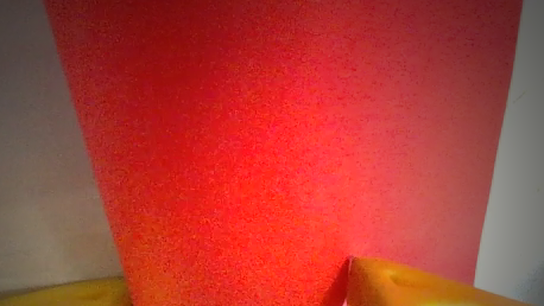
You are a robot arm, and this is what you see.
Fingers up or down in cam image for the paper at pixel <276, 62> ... Up
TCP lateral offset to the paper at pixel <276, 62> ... Right by 0.005 meters
